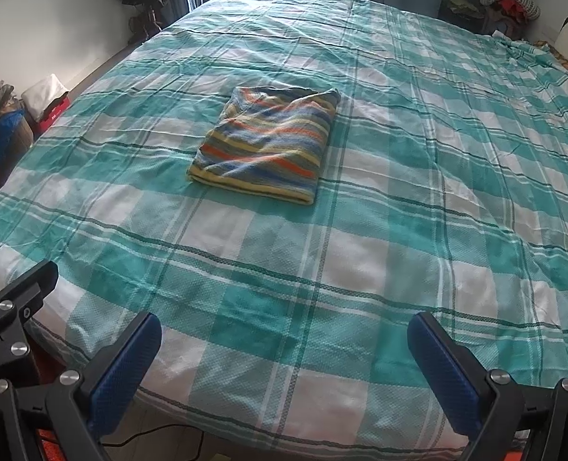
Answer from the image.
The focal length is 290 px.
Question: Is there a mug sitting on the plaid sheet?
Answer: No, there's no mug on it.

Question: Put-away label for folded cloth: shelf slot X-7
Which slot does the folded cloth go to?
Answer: Slot X-7.

Question: How far from the camera would you say the spot @ x=269, y=144 is? No need to be exact. Use a full sentence.
Answer: The picture puts the spot @ x=269, y=144 at a depth of 0.42 metres.

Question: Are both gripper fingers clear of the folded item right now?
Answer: Yes, neither finger is touching it.

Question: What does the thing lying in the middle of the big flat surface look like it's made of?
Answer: It looks like soft woven or knitted fabric.

